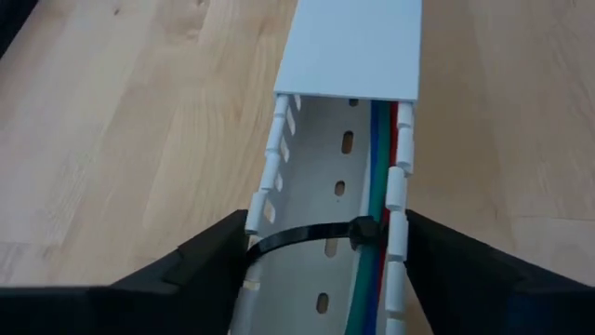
need to line up on the long white slotted rail at 316,177, how much each way
Answer: 2 millimetres to the left, 4 millimetres up
Along the approach direction, how far is the long white slotted rail at 316,177 past the fingertips?
Options: 18 millimetres | 5 millimetres | 9 millimetres | 35 millimetres
Answer: 35 millimetres
